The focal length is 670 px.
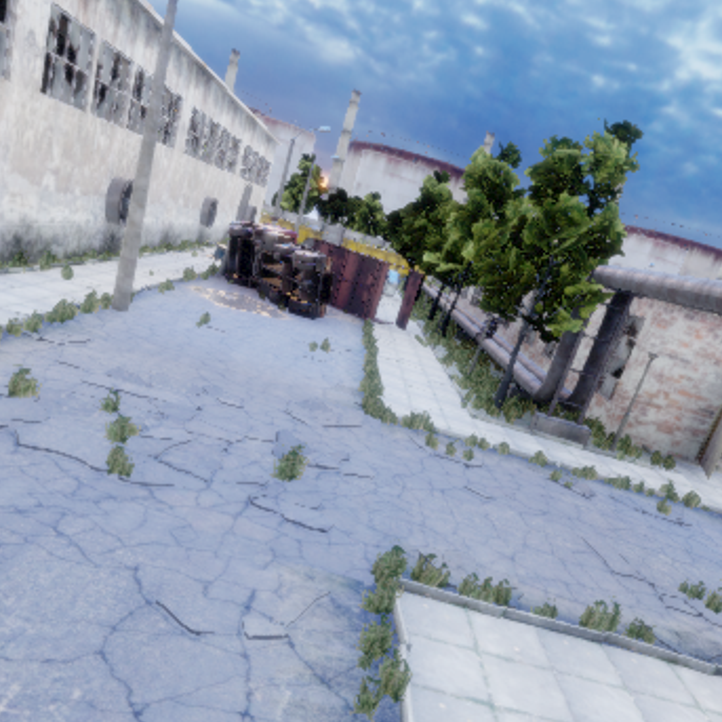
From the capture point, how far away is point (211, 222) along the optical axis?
1957 inches

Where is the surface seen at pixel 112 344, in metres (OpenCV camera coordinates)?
(-6.21, -0.31, 17.01)

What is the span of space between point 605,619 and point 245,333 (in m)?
16.7

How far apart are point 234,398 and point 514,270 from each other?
10802 mm

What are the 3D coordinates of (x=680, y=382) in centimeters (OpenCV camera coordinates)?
(1109, 89, 2363)

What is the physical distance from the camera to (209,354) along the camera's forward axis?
18874 millimetres

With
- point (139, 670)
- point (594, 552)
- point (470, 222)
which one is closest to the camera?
point (139, 670)

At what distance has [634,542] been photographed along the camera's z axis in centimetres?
1367

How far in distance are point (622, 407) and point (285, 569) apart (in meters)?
18.4

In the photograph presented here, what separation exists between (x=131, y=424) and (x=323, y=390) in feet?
25.4

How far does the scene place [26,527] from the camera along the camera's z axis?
7772mm

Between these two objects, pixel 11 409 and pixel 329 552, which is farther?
pixel 11 409

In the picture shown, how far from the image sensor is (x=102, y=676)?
5.71 meters

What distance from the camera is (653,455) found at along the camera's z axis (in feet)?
71.8

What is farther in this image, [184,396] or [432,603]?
[184,396]

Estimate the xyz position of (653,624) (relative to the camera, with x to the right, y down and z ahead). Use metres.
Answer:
(4.58, 4.14, 10.07)

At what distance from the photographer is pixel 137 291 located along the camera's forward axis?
970 inches

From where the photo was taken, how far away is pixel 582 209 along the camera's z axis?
20867mm

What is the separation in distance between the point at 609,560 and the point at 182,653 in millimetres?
8632

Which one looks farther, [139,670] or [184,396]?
[184,396]

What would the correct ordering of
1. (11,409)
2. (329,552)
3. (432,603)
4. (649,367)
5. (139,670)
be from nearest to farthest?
(139,670), (432,603), (329,552), (11,409), (649,367)

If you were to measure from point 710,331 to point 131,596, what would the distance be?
22.0 metres

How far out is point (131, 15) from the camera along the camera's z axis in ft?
94.2
